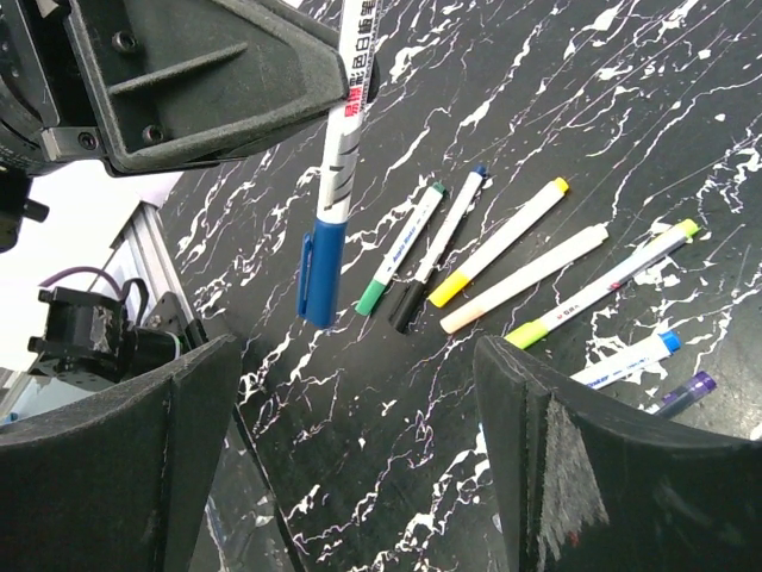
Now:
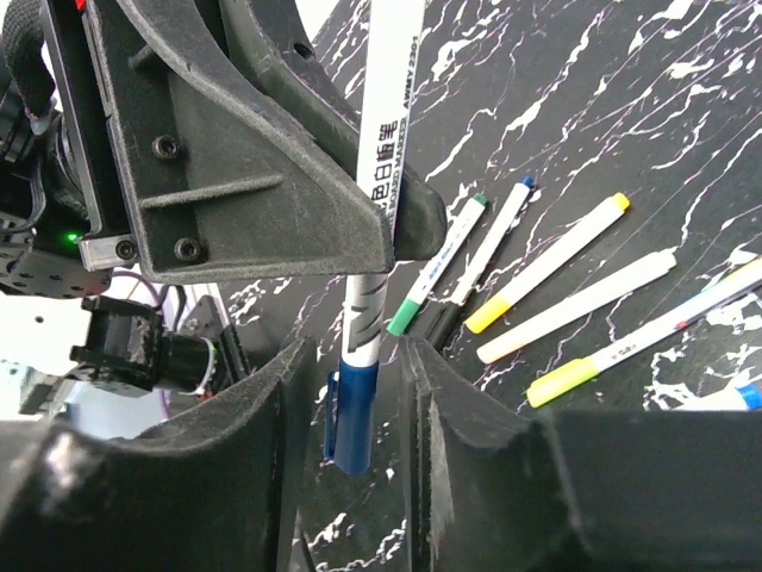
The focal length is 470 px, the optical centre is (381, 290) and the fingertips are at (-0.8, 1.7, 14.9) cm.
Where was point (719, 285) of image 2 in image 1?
[643, 250]
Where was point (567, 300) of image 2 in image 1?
[518, 272]
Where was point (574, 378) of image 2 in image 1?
[527, 338]
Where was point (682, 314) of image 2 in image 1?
[615, 275]
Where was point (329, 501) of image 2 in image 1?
[303, 475]
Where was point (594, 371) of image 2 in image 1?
[543, 331]
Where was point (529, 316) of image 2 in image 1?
[485, 288]
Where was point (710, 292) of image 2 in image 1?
[636, 256]
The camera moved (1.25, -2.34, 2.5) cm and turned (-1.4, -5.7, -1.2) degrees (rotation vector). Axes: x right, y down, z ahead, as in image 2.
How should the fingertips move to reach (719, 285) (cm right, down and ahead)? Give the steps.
Match in image 1: (643, 250)
Lens distortion: small
Corrected for the turn = (643, 250) rotated by (1.4, 5.7, 1.2) degrees = (710, 242)
Shift in y = 242 − 285 = -43 px
Pixels from centre = 242 − 290 = -48 px
Depth = (focal length × move down − pixels from centre × move ahead) / shift = (470 × (-2.34) − (-48) × 2.5) / (-43) = (-1099.8 − (-120)) / (-43) = -979.8 / (-43) = 22.8 cm
Right of the camera ≈ 16.6 cm
Down from the camera ≈ -0.2 cm
Offset = (right, down, depth) − fingertips = (16.6, -0.2, 22.8) − (-0.8, 1.7, 14.9) = (17.4, -1.9, 7.9) cm
Is that point where the fingertips would close? no
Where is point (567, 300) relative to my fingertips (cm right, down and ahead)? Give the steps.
Match in image 1: (518, 272)
Lens distortion: small
Corrected for the turn = (518, 272) rotated by (1.4, 5.7, 1.2) degrees = (571, 263)
Shift in y = 263 − 300 = -37 px
Pixels from centre = 263 − 290 = -27 px
Depth = (focal length × move down − pixels from centre × move ahead) / shift = (470 × (-2.34) − (-27) × 2.5) / (-37) = (-1099.8 − (-67.5)) / (-37) = -1032.3 / (-37) = 27.9 cm
Right of the camera = (x − centre x) × depth / focal length = (567 − 381) × 27.9 / 470 = 11.0 cm
Down from the camera = (y − centre y) × depth / focal length = (300 − 290) × 27.9 / 470 = 0.6 cm
Offset = (right, down, depth) − fingertips = (11.0, 0.6, 27.9) − (-0.8, 1.7, 14.9) = (11.8, -1.1, 13.0) cm
Is that point where the fingertips would close? no
